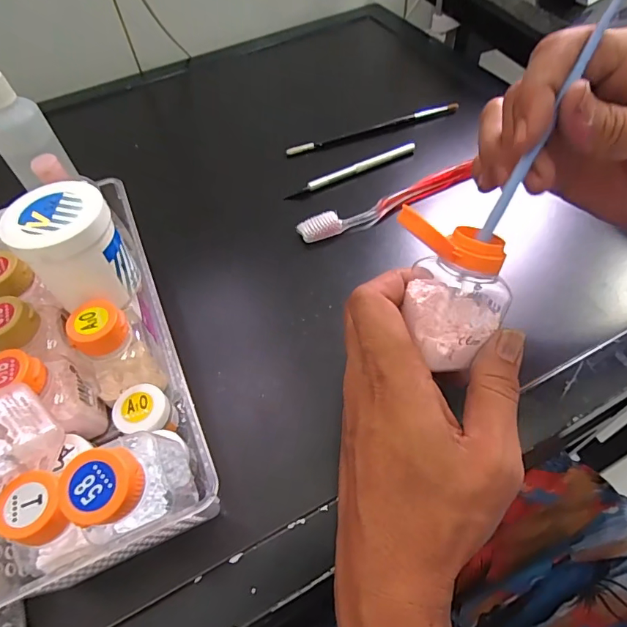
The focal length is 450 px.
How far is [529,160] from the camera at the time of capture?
211 mm

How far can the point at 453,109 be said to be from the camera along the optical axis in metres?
0.477

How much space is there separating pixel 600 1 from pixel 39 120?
544 mm

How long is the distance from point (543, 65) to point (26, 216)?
0.884ft

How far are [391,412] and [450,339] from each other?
53 millimetres

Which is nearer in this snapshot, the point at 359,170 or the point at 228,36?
the point at 359,170

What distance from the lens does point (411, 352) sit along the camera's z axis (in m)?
0.213

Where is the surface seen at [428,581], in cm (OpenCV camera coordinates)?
(4.8, 11.3, 18.7)

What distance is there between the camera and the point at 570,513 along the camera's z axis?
0.374 meters

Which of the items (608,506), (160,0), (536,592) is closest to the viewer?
(536,592)

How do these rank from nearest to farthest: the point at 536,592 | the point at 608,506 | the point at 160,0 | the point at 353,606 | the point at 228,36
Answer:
the point at 353,606 < the point at 536,592 < the point at 608,506 < the point at 160,0 < the point at 228,36

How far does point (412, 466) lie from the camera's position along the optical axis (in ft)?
0.637

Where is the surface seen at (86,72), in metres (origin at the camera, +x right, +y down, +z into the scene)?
(-0.289, -0.306, 0.565)

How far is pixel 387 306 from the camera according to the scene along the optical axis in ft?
0.734

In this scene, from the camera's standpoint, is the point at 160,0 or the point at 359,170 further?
the point at 160,0

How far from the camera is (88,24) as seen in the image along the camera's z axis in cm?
52.0

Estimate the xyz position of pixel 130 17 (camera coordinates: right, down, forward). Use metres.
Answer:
(-0.210, -0.341, 0.513)

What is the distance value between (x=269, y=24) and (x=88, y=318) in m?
0.525

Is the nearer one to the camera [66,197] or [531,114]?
[531,114]

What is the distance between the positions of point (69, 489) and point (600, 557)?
374 mm

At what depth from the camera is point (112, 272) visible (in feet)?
0.869

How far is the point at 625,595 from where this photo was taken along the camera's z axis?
1.067 feet

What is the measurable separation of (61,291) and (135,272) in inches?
1.75
